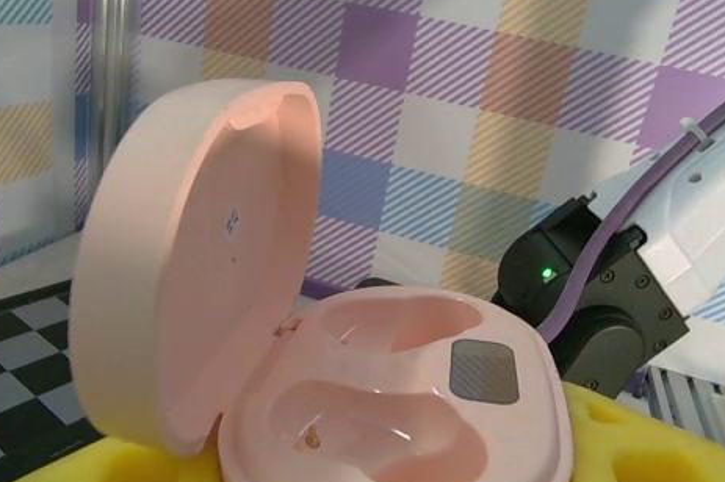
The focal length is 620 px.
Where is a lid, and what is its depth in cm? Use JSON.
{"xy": [210, 274], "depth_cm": 7.2}
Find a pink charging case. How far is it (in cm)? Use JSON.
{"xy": [389, 423], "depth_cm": 6.6}
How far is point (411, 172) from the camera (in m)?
0.744
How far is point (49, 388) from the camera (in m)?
0.451
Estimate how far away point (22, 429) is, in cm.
41.0
